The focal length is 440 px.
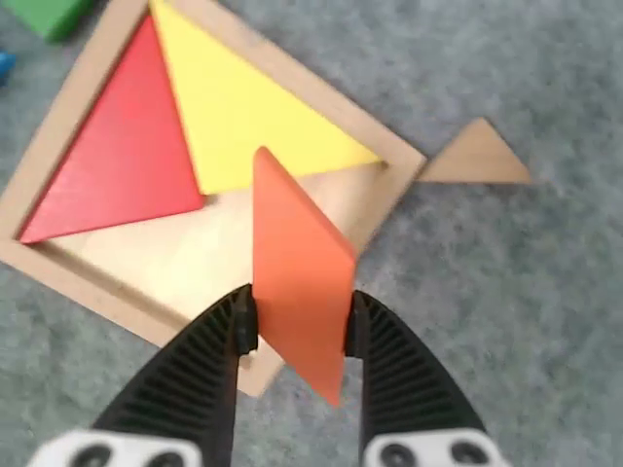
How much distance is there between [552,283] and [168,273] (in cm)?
16.6

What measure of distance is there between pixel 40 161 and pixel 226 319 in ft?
0.335

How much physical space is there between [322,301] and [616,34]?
0.546 ft

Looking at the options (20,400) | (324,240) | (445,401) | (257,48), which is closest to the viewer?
(445,401)

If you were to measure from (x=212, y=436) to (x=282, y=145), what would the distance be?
0.111m

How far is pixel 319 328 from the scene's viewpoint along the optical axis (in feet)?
0.395

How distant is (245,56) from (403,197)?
0.083m

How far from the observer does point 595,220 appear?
7.60 inches

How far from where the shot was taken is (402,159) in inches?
6.71

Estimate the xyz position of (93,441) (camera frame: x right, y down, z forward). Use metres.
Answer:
(-0.035, 0.035, 0.073)

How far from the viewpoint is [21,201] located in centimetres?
16.2

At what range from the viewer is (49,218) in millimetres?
165

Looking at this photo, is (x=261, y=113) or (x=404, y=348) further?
(x=261, y=113)

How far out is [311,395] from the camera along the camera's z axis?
0.658 feet

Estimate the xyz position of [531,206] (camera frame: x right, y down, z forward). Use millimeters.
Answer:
(96, -9, 189)

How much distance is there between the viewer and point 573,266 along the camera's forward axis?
0.646ft

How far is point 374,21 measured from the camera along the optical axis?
0.551 feet

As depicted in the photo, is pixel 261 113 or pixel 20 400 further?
pixel 20 400

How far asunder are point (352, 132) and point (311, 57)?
3.3 centimetres

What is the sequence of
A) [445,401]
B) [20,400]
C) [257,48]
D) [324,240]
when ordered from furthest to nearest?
[20,400]
[257,48]
[324,240]
[445,401]

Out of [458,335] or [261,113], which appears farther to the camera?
[458,335]

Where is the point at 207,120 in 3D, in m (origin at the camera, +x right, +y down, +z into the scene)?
(-0.036, -0.040, 0.162)

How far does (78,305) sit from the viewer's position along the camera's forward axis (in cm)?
18.2
